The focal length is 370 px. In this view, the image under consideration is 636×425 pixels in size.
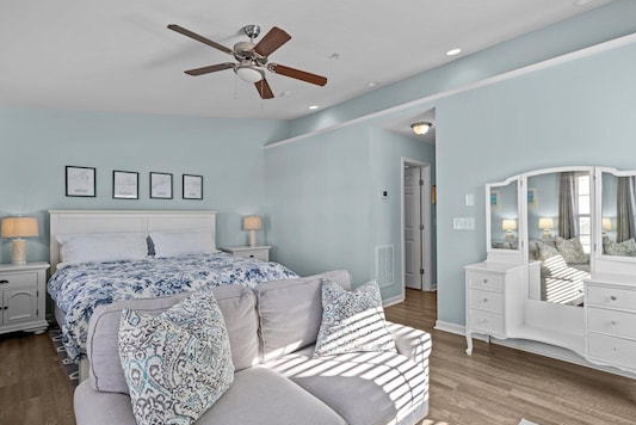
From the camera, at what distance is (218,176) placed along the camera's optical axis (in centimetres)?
603

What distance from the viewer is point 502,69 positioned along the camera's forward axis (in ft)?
12.1

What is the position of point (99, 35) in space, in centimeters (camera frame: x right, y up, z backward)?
(-165, 135, -287)

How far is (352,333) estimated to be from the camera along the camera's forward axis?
212 cm

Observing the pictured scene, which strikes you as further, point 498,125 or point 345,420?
point 498,125

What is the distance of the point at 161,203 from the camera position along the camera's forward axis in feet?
18.1

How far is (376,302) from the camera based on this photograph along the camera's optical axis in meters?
2.28

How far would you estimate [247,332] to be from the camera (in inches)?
77.5

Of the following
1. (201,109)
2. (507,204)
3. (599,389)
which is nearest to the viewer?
(599,389)

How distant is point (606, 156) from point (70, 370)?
461 centimetres

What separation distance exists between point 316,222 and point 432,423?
11.7 ft

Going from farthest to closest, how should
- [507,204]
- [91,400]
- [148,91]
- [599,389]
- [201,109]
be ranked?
[201,109], [148,91], [507,204], [599,389], [91,400]

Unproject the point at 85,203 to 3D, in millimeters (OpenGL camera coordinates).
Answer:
(-3024, 118, -4938)

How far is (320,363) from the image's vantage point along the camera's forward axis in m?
1.99

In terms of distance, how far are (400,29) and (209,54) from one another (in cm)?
171

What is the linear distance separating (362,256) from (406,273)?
5.41 feet

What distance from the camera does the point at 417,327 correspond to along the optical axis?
4035 millimetres

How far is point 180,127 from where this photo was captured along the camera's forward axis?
565 centimetres

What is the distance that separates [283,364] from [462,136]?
115 inches

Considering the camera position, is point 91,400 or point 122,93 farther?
point 122,93

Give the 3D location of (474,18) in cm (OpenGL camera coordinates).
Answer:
(133, 165, -307)

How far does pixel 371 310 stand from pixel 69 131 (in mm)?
4645

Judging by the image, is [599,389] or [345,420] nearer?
[345,420]
